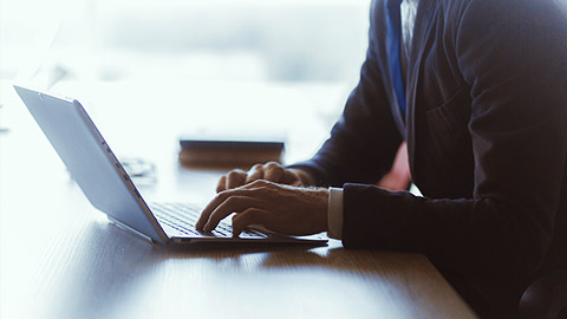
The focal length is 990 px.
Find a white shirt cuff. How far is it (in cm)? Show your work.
Position in the image: (334, 213)
Edges: (334, 188), (334, 238)
Size in pixels = 238 - 188 = 50 px
Real size: about 6.3 cm
Distance from the camera = focal length * real size / size in pixels = 990 * 6.3 / 50 = 124.7 cm
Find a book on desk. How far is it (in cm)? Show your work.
Position in the image: (228, 151)
Edges: (180, 153), (284, 149)
Size in pixels = sqrt((284 - 180)^2 + (153 - 149)^2) = 104 px
Real size: about 19.1 cm
Distance from the camera = focal length * real size / size in pixels = 990 * 19.1 / 104 = 181.8 cm
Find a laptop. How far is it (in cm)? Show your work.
Position in the image: (121, 184)
Edges: (14, 88), (321, 243)
Size in pixels = sqrt((321 - 14)^2 + (243 - 88)^2) = 344 px
Real size: about 43.2 cm
Distance from the camera = focal length * real size / size in pixels = 990 * 43.2 / 344 = 124.3 cm
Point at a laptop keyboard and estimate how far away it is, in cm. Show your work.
Position in the image: (189, 220)
Edges: (150, 208), (256, 236)
Size in pixels = sqrt((256 - 150)^2 + (236 - 208)^2) = 110 px
Real size: about 14.9 cm
Distance from the camera = focal length * real size / size in pixels = 990 * 14.9 / 110 = 134.1 cm
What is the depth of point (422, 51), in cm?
144.6
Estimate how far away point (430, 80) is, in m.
1.445
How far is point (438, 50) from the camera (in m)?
1.402
